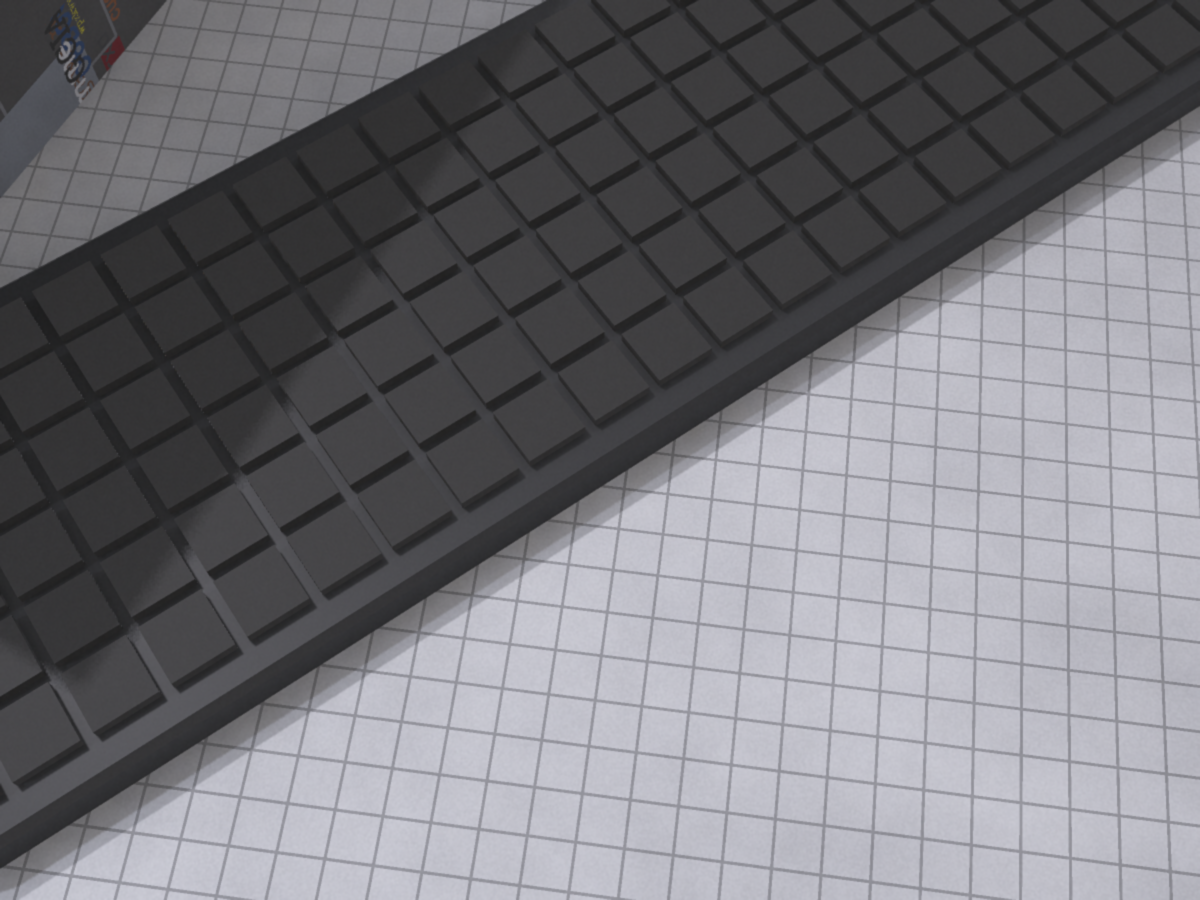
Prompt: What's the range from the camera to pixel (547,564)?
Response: 354 millimeters.

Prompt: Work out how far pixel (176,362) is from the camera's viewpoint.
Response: The depth is 359 millimeters.

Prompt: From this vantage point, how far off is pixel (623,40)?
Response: Approximately 408 millimeters.

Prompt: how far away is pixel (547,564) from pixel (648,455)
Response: 37 millimeters or so.

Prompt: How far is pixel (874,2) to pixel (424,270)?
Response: 150 millimeters or so.

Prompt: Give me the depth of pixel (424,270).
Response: It's 371 millimeters away.

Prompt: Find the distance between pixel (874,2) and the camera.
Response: Depth: 410 millimeters.

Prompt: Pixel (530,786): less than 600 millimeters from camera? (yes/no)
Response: Yes.

